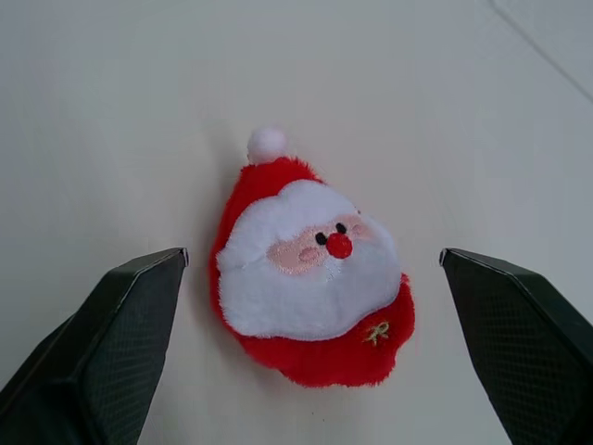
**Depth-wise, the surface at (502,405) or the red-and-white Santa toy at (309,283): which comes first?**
the surface at (502,405)

